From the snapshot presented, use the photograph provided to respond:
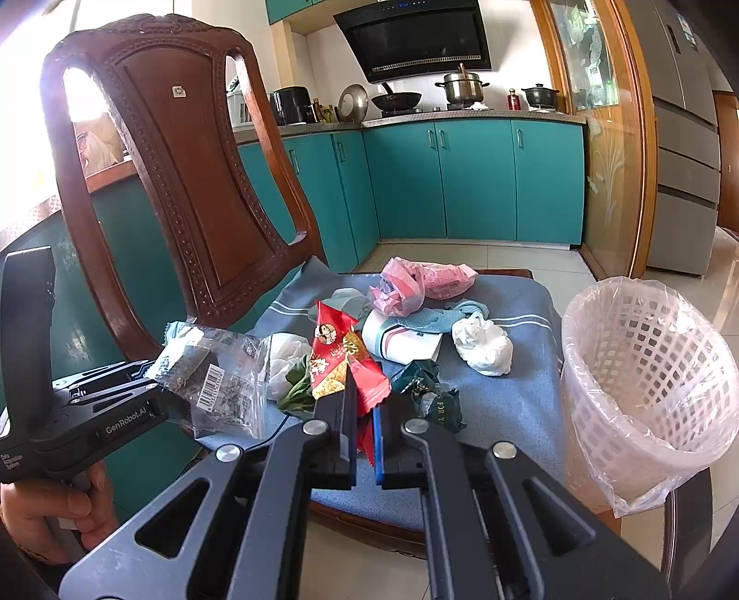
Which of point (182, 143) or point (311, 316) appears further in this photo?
point (311, 316)

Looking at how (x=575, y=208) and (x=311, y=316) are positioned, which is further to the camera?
(x=575, y=208)

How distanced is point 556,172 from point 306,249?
1411 millimetres

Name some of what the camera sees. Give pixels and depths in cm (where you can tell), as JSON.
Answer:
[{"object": "white crumpled wad", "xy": [482, 347], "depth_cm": 26.6}, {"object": "dark green wrapper", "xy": [429, 392], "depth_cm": 22.5}, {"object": "blue seat cloth", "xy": [509, 396], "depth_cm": 23.9}, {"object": "white lattice bin", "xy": [646, 368]}, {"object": "red snack wrapper", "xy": [341, 360]}, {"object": "pink bag", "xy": [406, 282], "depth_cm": 31.5}]

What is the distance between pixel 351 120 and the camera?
60.29 inches

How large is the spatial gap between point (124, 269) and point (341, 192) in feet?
3.402

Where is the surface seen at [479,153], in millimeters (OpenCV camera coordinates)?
(600, -765, 1271)

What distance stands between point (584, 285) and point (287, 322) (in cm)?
132.6

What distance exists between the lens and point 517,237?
4.718ft

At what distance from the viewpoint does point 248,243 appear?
0.396 m

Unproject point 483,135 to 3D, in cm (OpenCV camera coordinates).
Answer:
(61.2, -84.9, 120.5)

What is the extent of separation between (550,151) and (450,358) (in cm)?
144.3

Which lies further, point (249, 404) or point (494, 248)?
point (494, 248)

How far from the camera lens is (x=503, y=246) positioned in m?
1.497

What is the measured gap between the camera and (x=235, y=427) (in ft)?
0.443

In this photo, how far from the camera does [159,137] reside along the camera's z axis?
250mm

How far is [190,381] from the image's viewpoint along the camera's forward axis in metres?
0.130

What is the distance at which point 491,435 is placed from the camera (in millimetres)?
210
